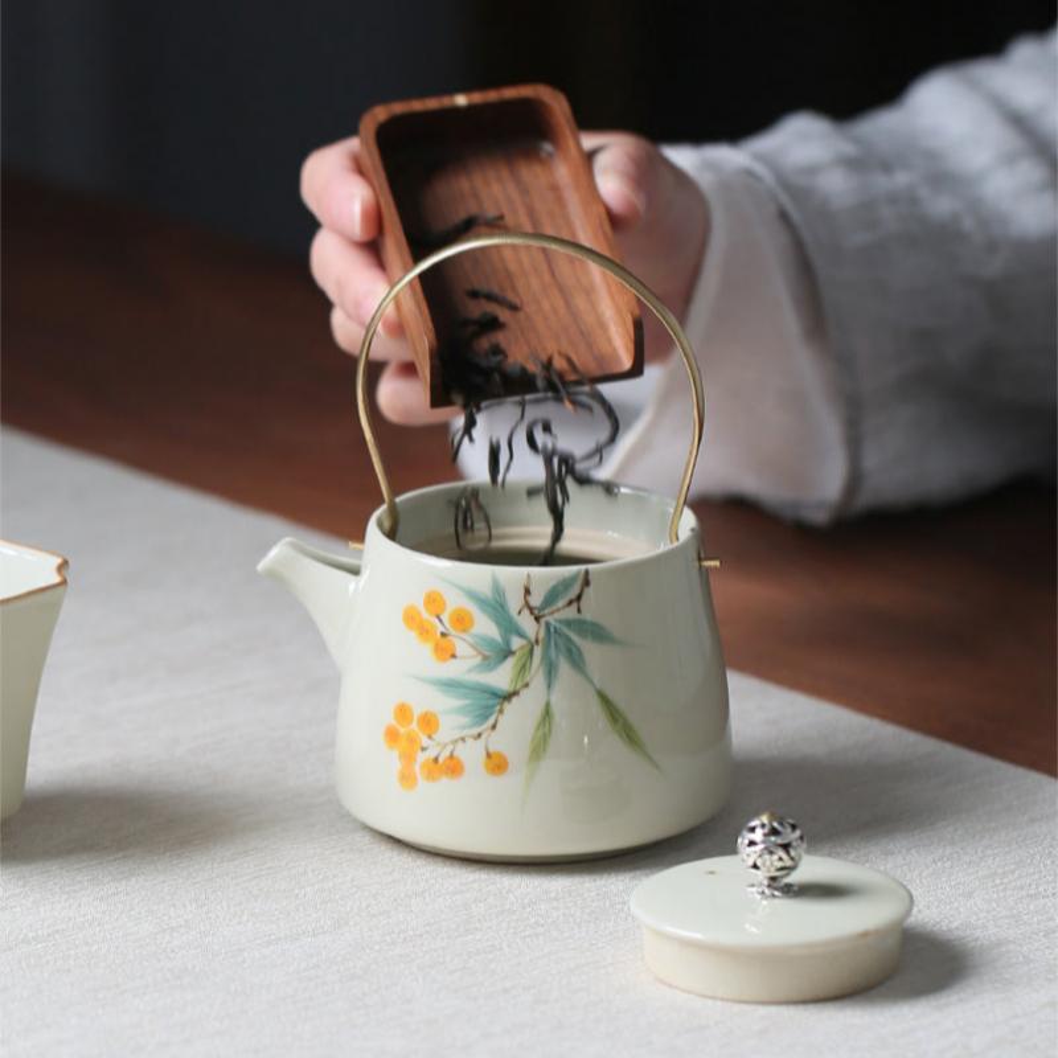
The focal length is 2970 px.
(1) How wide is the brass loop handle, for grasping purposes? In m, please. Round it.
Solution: About 0.08 m
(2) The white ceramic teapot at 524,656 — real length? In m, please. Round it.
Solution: About 0.15 m
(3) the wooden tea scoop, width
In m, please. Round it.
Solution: About 0.07 m
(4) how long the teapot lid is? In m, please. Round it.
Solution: About 0.06 m
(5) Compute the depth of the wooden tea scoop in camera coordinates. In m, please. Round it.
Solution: About 0.90 m
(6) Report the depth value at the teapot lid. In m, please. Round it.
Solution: About 0.69 m
